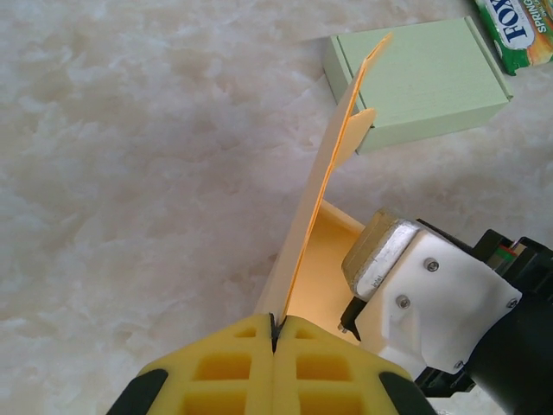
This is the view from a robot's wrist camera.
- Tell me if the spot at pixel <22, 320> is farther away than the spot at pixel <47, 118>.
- no
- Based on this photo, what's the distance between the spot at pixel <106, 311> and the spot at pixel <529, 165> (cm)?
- 42.0 cm
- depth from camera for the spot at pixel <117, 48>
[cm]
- 34.1 cm
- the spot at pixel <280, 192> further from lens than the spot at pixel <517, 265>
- yes
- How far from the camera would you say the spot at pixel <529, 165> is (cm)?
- 34.4 cm
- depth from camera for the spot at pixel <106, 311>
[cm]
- 26.4 cm
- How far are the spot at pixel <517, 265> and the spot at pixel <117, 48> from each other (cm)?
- 37.8 cm
